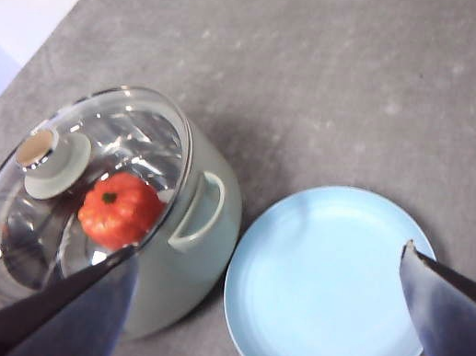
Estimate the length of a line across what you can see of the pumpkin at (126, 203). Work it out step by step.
Actual size ≈ 7.5 cm
Edges: (91, 239), (146, 184)
Size in pixels = √((146 − 91)² + (239 − 184)²) = 78 px
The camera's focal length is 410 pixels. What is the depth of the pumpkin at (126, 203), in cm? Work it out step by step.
Depth = focal length × actual size ÷ size in pixels = 410 × 7.5 ÷ 78 = 39.4 cm
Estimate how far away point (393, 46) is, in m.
0.534
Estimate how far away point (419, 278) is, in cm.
11.7
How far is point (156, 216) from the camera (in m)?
0.427
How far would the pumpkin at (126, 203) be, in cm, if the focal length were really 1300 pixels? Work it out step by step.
Depth = focal length × actual size ÷ size in pixels = 1300 × 7.5 ÷ 78 = 125.0 cm
